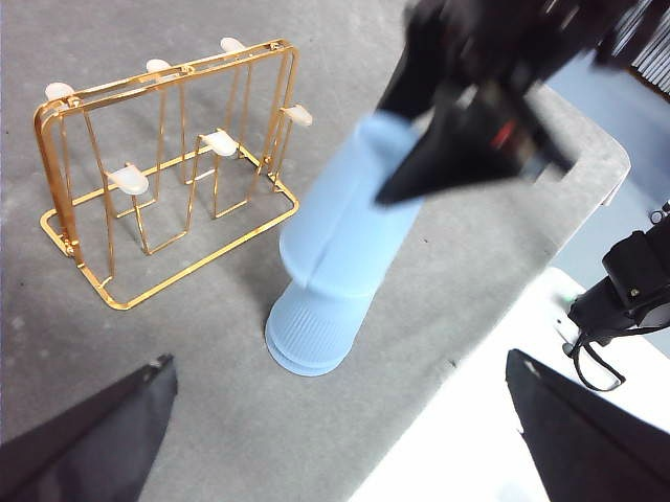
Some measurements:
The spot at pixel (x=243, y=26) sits 74 centimetres from the camera.
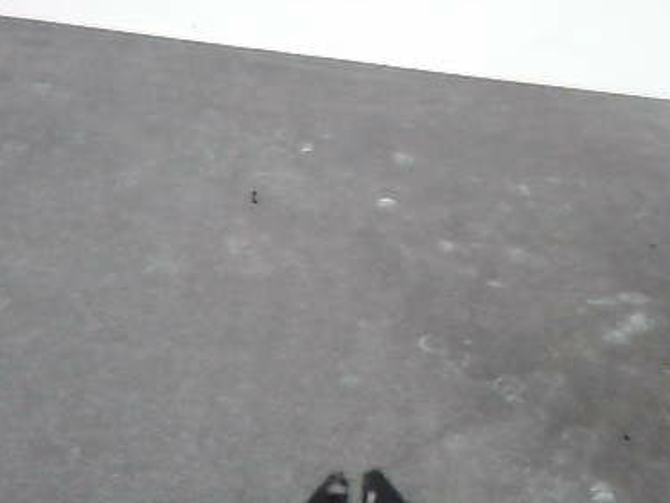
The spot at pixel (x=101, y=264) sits 39 centimetres from the camera.
